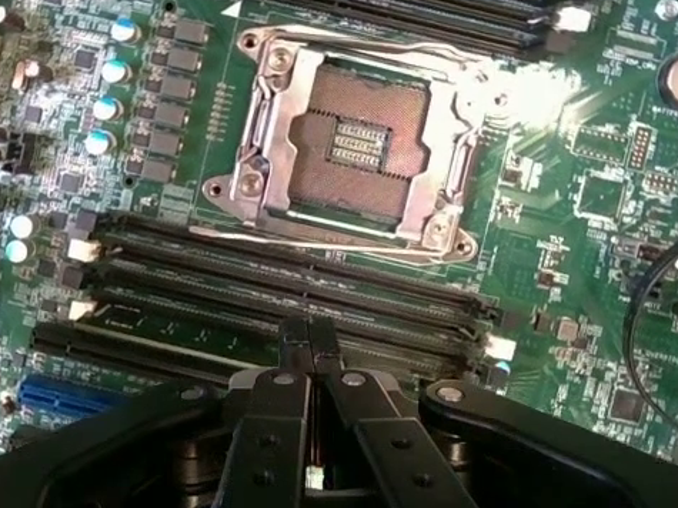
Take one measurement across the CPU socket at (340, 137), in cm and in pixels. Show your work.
Physical size ≈ 8.2 cm
Endpoints: (246, 124), (473, 156)
Apparent size = sqrt((473 - 246)^2 + (156 - 124)^2) = 229 px
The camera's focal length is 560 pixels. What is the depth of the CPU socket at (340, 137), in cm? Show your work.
Depth = focal length * physical size / apparent size = 560 * 8.2 / 229 = 20.1 cm
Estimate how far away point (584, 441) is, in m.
0.09
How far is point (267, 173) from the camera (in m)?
0.20
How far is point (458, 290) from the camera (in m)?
0.20
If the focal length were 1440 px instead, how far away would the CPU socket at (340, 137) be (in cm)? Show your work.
Depth = focal length * physical size / apparent size = 1440 * 8.2 / 229 = 51.6 cm
